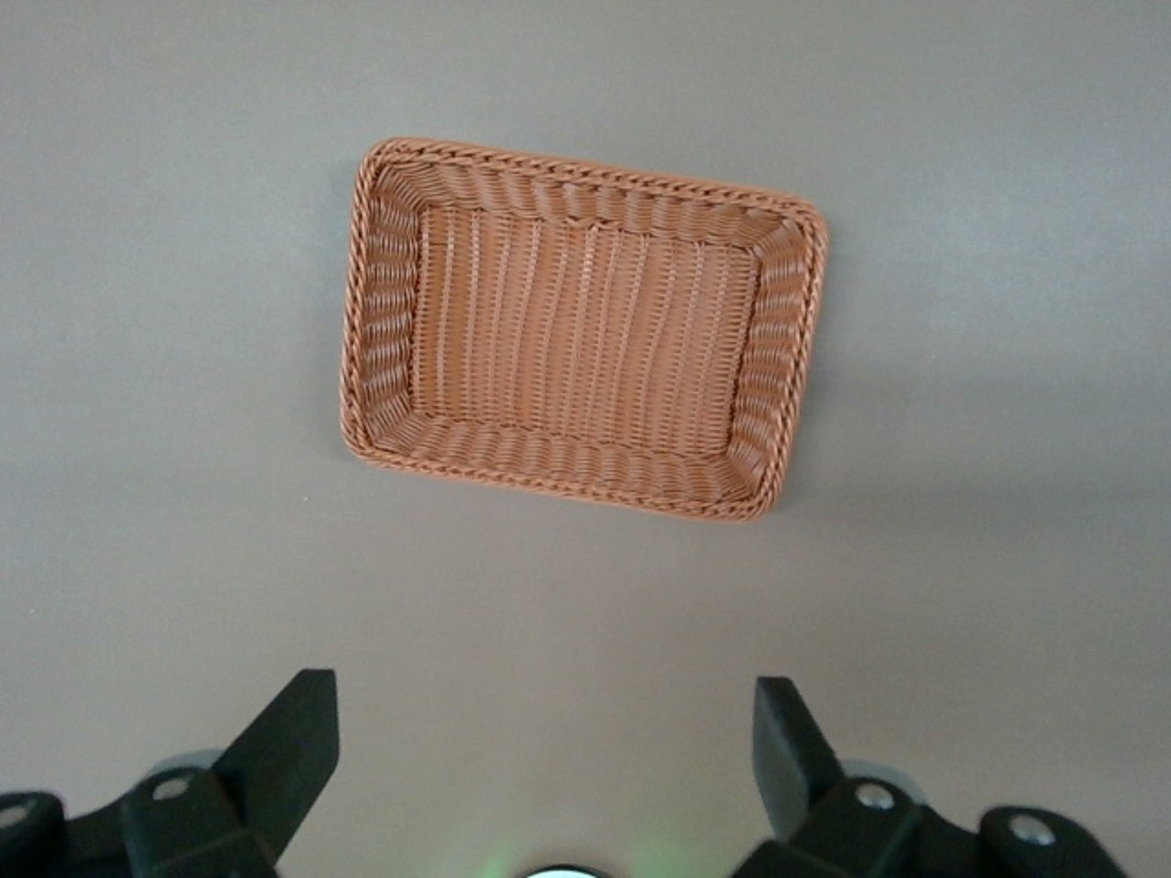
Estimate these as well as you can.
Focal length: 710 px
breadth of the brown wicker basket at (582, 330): 24.1 cm.
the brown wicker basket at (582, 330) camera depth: 57.8 cm.
